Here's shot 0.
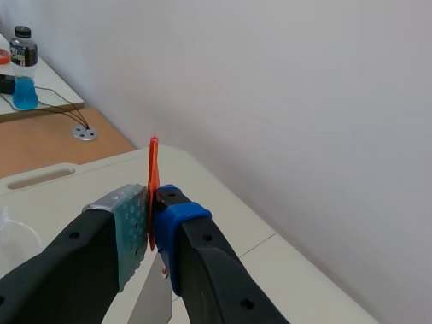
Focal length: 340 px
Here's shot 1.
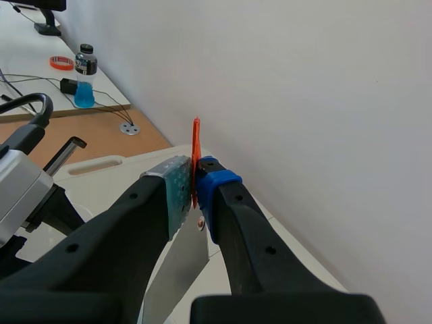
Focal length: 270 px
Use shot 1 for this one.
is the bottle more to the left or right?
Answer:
left
